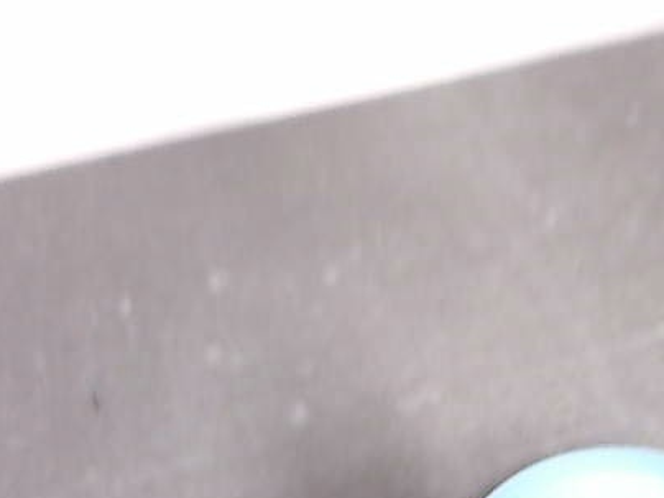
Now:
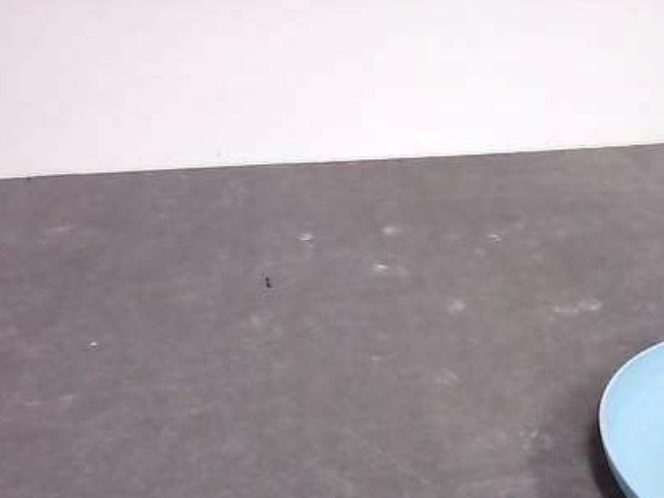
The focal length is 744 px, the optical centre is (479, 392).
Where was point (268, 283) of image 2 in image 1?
[98, 403]
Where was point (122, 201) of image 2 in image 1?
out of view
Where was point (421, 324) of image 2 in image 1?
[266, 450]
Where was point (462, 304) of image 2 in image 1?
[305, 410]
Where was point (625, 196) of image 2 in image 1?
[464, 182]
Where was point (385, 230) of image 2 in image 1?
[212, 283]
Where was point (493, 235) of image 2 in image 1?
[329, 276]
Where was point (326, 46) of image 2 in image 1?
[95, 27]
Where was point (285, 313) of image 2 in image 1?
[123, 454]
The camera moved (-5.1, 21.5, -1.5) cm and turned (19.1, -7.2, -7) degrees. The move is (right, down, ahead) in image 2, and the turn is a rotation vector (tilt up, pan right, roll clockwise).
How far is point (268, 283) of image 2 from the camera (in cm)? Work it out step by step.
Match in image 1: (98, 403)
Lens distortion: small
Without the rotation = (98, 403) rotated by (-19.1, 7.2, 7) degrees = (180, 611)
Shift in y = 611 - 283 = 328 px
Pixels from centre = 611 - 392 = 219 px
Depth = (focal length * move down - pixels from centre * move ahead) / shift = (744 * 21.5 - 219 * (-1.5)) / 328 = (15996 - (-328.5)) / 328 = 16324.5 / 328 = 49.8 cm
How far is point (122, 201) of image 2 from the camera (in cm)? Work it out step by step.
Match in image 1: out of view, so can't triangulate
Estimated depth: about 62.8 cm
